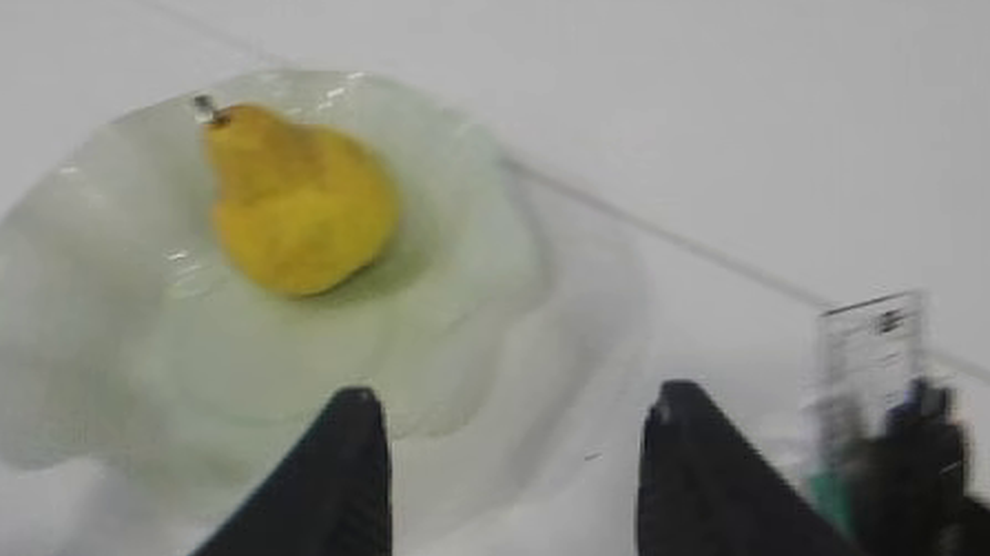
I want to know how far the pale green plate at (96, 364) is from the camera. I need it in millimetres.
=> The range from the camera to the pale green plate at (96, 364) is 438 millimetres.
What does the yellow pear at (295, 202) measure across (millimetres)?
=> The yellow pear at (295, 202) has a width of 72 millimetres.
How far away from the viewer does the yellow pear at (295, 202) sit (millimetres)?
=> The range from the camera to the yellow pear at (295, 202) is 423 millimetres.
